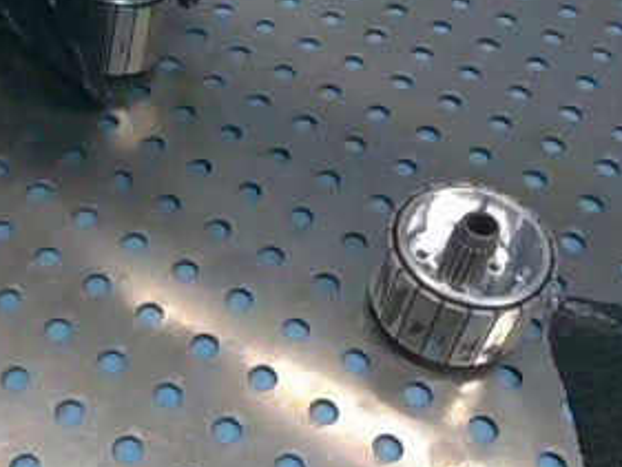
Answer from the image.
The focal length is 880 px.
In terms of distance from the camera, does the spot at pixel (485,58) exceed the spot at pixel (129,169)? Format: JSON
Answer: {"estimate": true}
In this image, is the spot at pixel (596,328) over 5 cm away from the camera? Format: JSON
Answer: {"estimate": true}
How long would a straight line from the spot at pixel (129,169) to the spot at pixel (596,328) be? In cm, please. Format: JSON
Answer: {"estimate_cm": 16.6}
